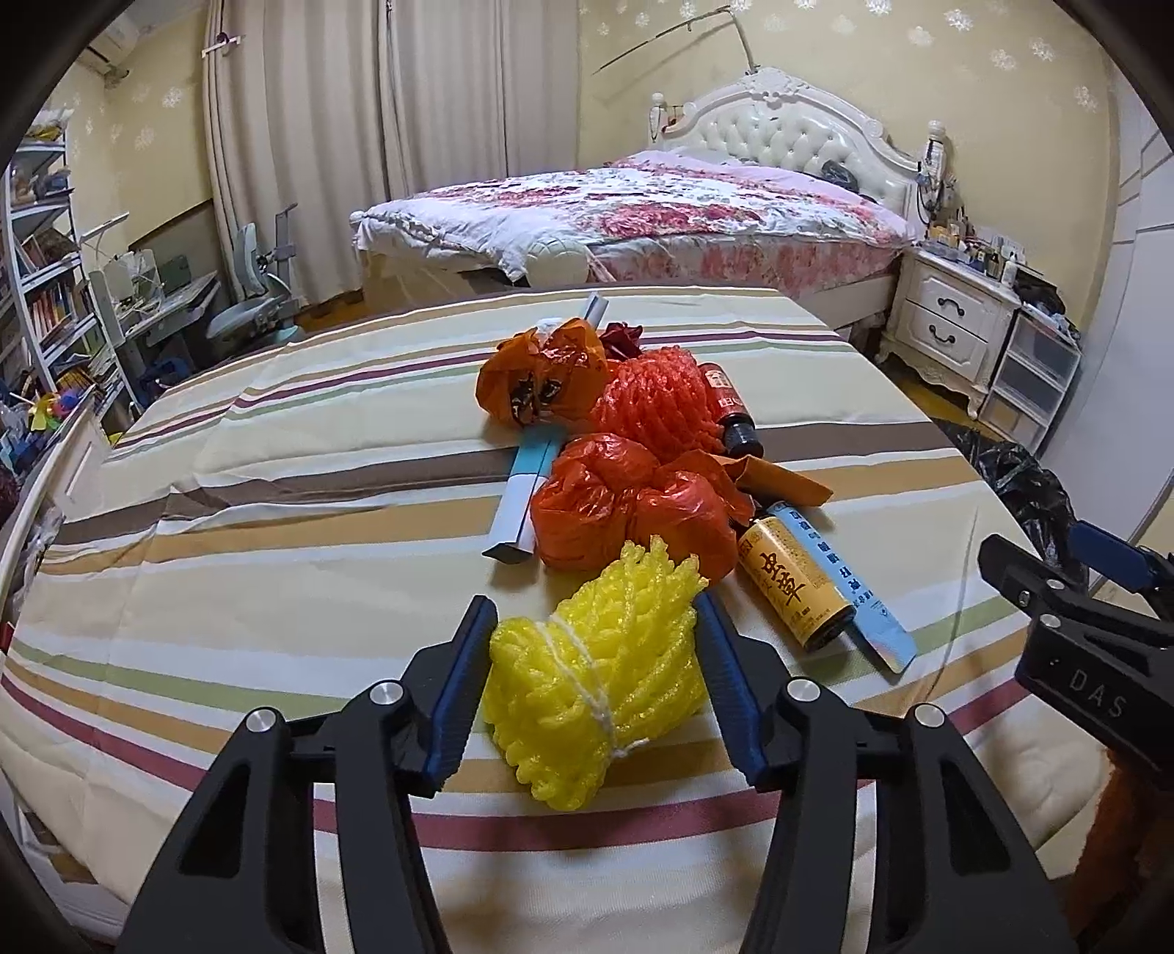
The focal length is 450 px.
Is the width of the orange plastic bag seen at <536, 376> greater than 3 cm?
Yes
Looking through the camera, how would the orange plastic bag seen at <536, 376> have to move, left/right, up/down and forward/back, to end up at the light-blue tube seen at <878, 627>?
Right 13.9 cm / down 11.1 cm / back 7.9 cm
